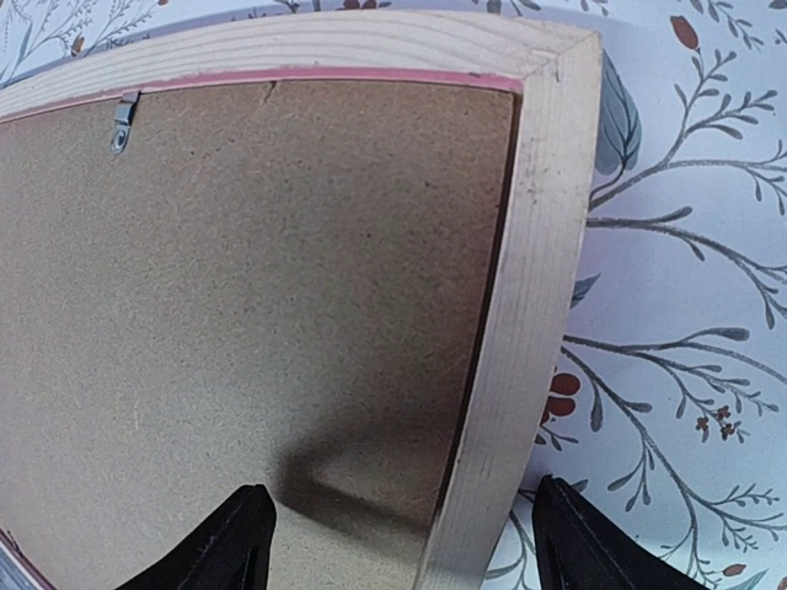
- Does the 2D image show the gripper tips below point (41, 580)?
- no
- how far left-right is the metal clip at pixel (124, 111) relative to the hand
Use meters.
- left: 0.086 m
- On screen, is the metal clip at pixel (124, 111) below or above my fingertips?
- above
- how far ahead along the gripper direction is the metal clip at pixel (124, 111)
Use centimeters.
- 5.6 cm
